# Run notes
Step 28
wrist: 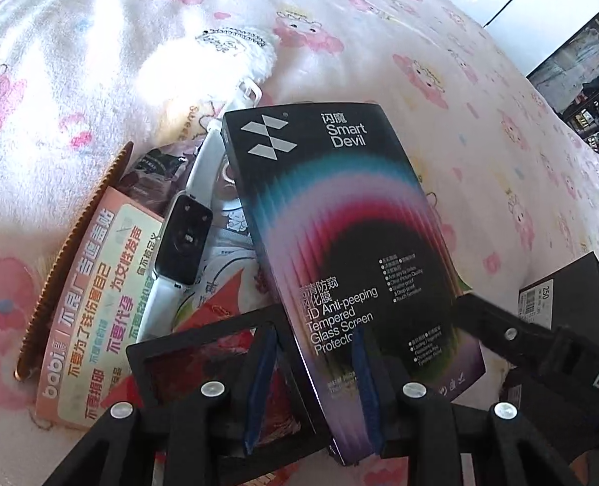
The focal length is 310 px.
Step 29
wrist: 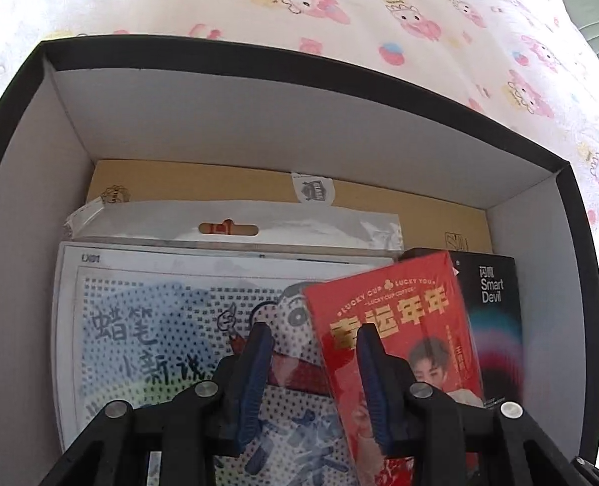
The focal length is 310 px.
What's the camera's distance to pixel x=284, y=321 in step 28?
125 millimetres
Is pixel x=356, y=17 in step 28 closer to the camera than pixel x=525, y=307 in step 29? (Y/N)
N
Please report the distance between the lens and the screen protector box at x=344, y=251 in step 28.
140 millimetres
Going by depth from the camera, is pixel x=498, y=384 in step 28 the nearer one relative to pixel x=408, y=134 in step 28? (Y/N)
Y
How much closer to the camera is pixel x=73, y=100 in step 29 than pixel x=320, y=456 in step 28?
29 millimetres
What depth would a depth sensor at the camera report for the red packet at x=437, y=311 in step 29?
150 millimetres
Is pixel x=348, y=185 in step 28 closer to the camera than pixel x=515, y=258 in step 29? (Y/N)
Y
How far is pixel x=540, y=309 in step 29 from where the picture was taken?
164 millimetres
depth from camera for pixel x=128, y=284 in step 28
120 millimetres
